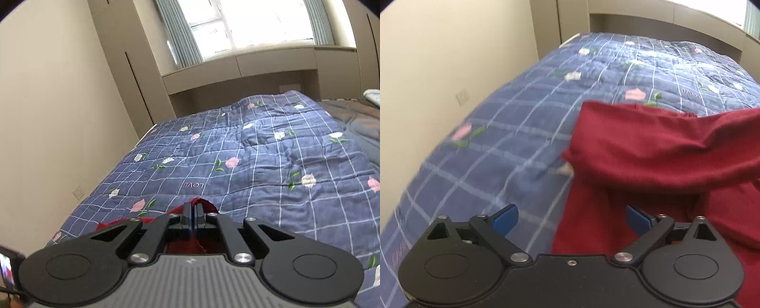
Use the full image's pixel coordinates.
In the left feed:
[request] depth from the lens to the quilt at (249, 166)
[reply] The estimated depth of the quilt at (249, 166) from the camera is 453 mm.
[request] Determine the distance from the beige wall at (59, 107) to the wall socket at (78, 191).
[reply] The distance separating the beige wall at (59, 107) and the wall socket at (78, 191) is roughly 709 mm.
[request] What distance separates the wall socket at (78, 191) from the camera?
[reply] The wall socket at (78, 191) sits 1213 mm from the camera.
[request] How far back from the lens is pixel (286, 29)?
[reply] From where the picture was taken, pixel (286, 29) is about 1356 mm away.
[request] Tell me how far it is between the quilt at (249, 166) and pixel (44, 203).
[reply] The direct distance between the quilt at (249, 166) and pixel (44, 203) works out to 1331 mm.
